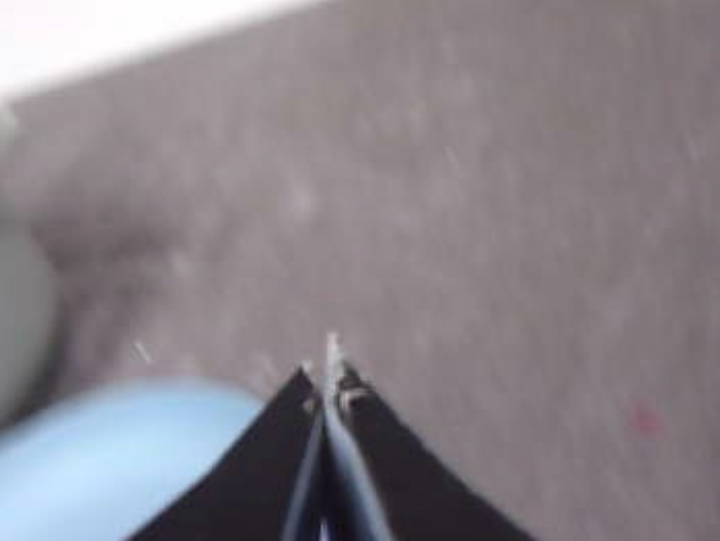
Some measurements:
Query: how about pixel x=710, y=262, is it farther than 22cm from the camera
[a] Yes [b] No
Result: a
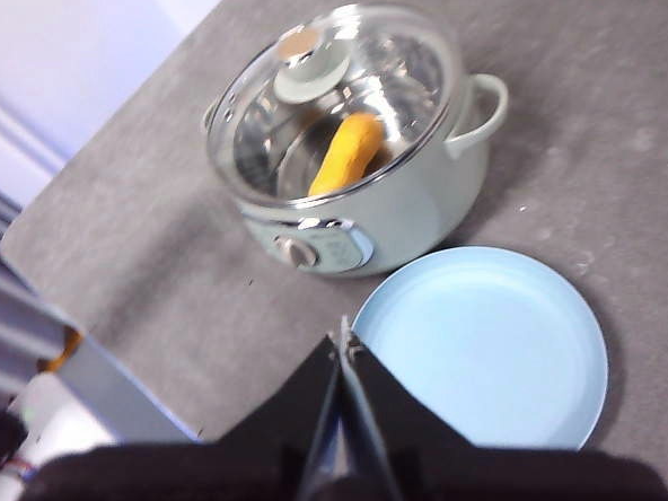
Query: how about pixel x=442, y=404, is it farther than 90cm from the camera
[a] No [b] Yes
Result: a
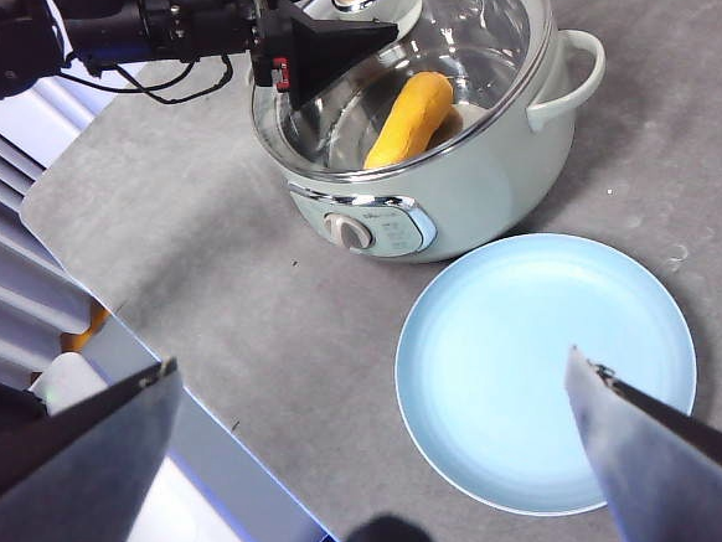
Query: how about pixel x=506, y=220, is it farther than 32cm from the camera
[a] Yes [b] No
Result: a
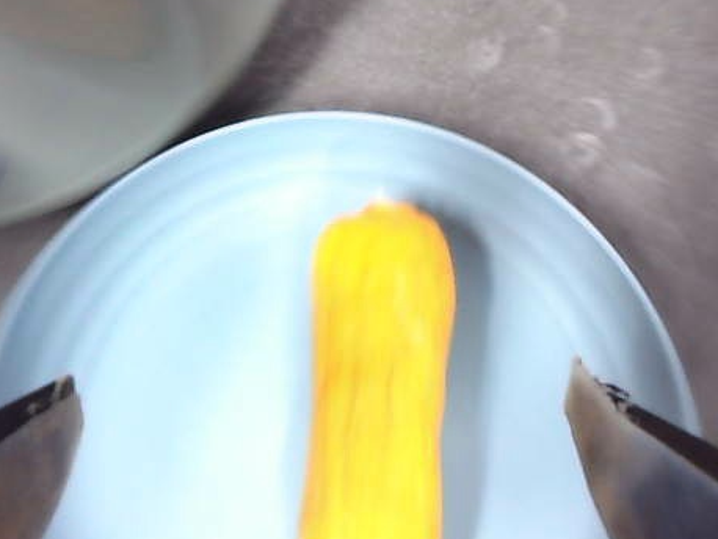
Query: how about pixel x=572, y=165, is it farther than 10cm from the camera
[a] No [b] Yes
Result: b
